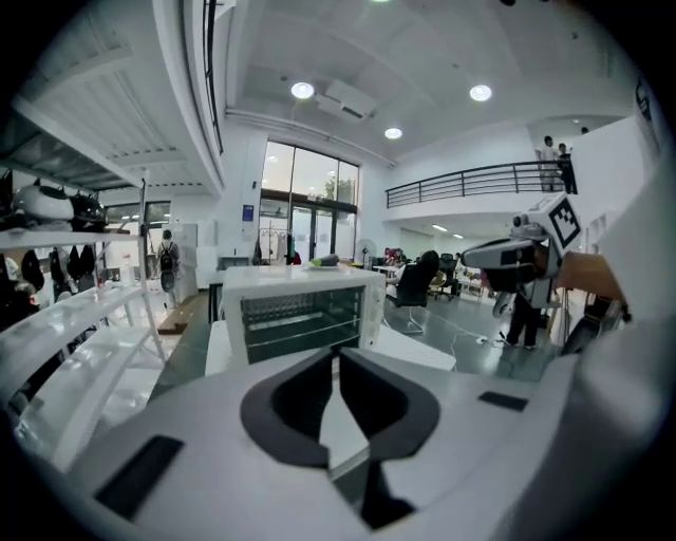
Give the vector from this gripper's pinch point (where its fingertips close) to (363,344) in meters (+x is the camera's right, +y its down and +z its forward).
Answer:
(0.079, 0.182, 0.353)

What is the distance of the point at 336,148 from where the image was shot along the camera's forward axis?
466.6cm

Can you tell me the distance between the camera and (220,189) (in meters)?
3.095

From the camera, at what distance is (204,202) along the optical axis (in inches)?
123.20

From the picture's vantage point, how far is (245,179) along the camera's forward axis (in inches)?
142.40

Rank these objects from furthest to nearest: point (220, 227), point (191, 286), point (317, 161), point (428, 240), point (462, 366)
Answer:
point (428, 240) > point (317, 161) > point (220, 227) > point (191, 286) > point (462, 366)

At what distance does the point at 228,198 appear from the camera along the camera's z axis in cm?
346.5

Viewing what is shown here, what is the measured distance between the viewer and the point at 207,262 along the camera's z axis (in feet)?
10.180

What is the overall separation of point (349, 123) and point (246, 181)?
3.643 m

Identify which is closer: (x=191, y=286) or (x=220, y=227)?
(x=191, y=286)

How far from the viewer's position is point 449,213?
157.25 inches

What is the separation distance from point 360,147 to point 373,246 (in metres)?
3.566

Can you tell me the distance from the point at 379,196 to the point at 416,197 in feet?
4.900

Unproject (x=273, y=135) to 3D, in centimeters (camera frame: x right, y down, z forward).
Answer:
(-188.8, -402.4, 374.4)

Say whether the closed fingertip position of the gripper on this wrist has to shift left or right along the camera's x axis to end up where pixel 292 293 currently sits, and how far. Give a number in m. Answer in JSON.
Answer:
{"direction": "left", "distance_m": 0.097}

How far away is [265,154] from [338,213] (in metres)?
3.024

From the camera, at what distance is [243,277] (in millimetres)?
318

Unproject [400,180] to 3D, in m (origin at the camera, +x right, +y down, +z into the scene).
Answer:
(2.512, -3.478, 5.438)

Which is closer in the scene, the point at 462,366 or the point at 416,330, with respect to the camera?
the point at 462,366

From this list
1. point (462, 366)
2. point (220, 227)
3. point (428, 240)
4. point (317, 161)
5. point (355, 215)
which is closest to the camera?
point (462, 366)

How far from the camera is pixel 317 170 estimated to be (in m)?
4.830

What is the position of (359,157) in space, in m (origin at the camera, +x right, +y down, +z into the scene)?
(0.881, -4.178, 5.186)

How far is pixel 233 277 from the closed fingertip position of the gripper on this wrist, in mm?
310

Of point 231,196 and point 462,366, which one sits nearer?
point 462,366

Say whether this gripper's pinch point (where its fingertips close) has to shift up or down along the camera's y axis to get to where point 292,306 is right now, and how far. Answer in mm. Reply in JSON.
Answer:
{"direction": "down", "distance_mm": 87}

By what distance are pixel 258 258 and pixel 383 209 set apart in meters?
5.005

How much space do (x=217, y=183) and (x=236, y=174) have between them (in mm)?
975
